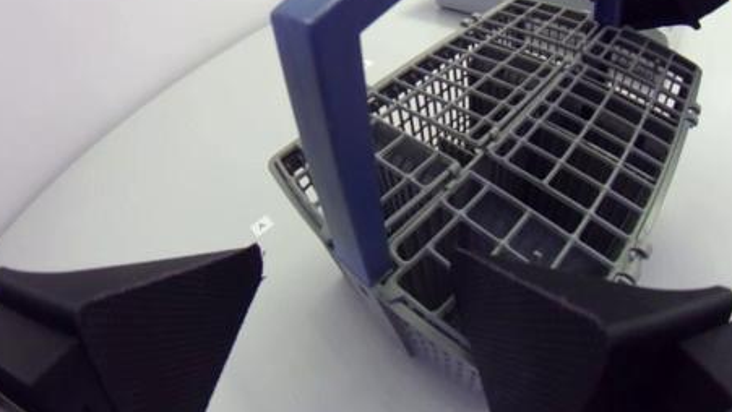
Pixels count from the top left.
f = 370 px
please estimate depth for the spot at (301, 372)
(in m) Round it.
=> It's roughly 0.22 m from the lens.
Is it the case that the spot at (122, 252) lies farther from the camera than the spot at (185, 367)?
=> yes
Can you tell me which is farther away, the spot at (180, 195) or the spot at (658, 190)?
=> The spot at (180, 195) lies farther out.
Q: distance between the spot at (301, 372) and the spot at (520, 380) in m? Round it.
=> approx 0.19 m
How far does the camera sit from the spot at (494, 305) in m? Round it.
=> The spot at (494, 305) sits about 0.08 m away.
distance camera the spot at (520, 380)
(in m) Round it.
=> Its depth is about 0.06 m.
distance the spot at (658, 190) and the spot at (180, 195)
(in m) Round it.
=> My estimate is 0.39 m.
Between the spot at (494, 305) and the spot at (122, 252), what's the distance in m? Round it.
=> Straight line: 0.37 m.
